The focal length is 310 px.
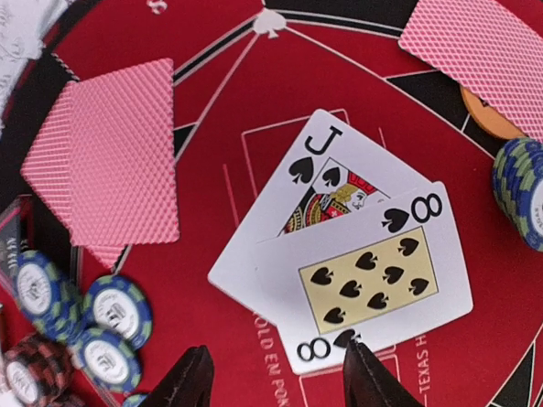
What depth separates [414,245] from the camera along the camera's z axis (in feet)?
0.40

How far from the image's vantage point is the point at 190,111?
5.24 inches

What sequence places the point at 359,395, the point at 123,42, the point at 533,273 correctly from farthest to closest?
1. the point at 123,42
2. the point at 533,273
3. the point at 359,395

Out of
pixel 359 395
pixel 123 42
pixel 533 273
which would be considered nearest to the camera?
pixel 359 395

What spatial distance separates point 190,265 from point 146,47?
110 mm

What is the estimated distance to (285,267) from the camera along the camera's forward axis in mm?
128

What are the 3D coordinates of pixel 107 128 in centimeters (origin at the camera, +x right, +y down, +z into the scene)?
(-8.1, -3.7, 13.8)

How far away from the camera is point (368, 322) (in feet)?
0.41

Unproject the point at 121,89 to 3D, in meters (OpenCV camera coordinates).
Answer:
(-0.075, -0.057, 0.137)

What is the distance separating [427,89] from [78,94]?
17.6 cm

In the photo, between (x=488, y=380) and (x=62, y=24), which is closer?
(x=488, y=380)

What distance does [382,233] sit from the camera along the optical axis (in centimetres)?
12.4

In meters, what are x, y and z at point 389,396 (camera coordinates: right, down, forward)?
(0.028, 0.045, 0.060)

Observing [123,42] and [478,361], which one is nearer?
[478,361]

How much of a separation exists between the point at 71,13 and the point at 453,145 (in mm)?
229

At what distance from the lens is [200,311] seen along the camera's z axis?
132mm

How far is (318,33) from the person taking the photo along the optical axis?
0.13 m

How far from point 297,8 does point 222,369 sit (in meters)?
0.17

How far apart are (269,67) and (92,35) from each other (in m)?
0.11

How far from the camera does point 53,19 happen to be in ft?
0.48

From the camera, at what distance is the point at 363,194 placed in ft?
0.41

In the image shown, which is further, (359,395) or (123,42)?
(123,42)

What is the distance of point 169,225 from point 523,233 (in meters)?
0.15
